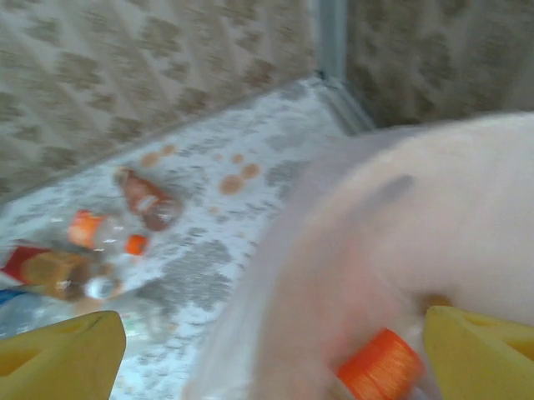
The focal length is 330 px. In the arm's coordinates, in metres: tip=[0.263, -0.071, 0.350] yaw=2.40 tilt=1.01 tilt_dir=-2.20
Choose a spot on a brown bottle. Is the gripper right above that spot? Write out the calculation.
Brown bottle: at (158, 210)
Where the gripper would land: (325, 381)
Gap right in the image: about -0.219 m
Gap up in the image: about 0.226 m
Image right, in the arm's axes = (cos(yaw), sin(yaw)) = (cos(2.40), sin(2.40)) = (-0.737, 0.675)
Image up, in the arm's axes = (-sin(yaw), cos(yaw)) = (-0.675, -0.737)
Move = gap right * image right + gap up * image up = -0.219 * (-0.737, 0.675) + 0.226 * (-0.675, -0.737) = (0.009, -0.314) m
Target = tip + move = (0.263, -0.071) + (0.009, -0.314) = (0.272, -0.385) m
Length of the move = sqrt(0.009^2 + (-0.314)^2) = 0.314 m
Lined up (within 0.02 m)? 0.314 >= 0.02, so no
